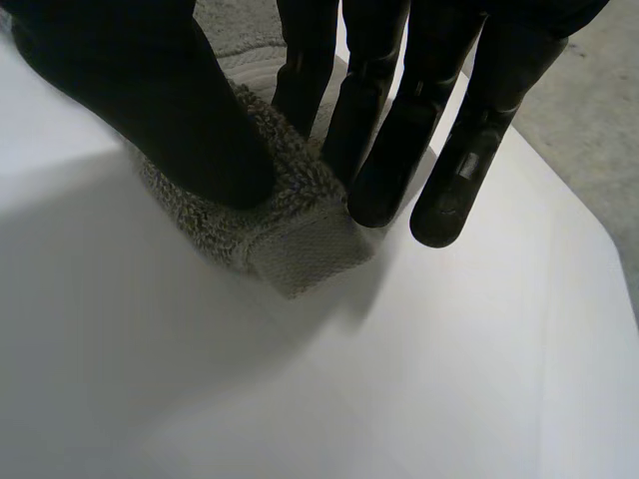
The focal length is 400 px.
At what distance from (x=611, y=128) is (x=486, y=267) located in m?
0.417

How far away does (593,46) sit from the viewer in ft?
1.553

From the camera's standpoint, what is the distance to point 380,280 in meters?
0.166

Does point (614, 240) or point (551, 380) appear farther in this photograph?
point (614, 240)

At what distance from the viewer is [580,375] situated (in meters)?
0.233

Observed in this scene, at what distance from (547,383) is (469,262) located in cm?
7.3

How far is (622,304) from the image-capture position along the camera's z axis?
378 mm

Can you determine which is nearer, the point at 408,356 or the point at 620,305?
the point at 408,356

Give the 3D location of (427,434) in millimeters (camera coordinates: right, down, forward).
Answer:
(39, 70, 137)

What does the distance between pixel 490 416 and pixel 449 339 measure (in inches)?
1.35

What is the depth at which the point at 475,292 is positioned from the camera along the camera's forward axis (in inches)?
8.05

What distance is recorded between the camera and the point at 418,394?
5.68 inches

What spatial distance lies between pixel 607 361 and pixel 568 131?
361mm

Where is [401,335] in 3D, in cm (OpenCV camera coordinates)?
(3.4, 3.9, 15.5)

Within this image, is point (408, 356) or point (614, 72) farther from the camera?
point (614, 72)

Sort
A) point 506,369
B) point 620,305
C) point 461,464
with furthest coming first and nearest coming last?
point 620,305, point 506,369, point 461,464

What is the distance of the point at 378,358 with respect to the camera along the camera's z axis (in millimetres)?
142

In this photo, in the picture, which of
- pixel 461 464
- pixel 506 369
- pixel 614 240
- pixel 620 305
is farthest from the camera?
pixel 614 240

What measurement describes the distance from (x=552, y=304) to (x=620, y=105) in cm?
37.7

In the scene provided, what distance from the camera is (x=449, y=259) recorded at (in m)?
0.207

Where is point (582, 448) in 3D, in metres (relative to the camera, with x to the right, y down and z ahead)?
(0.133, 0.106, 0.194)

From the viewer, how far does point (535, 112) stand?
0.530 metres
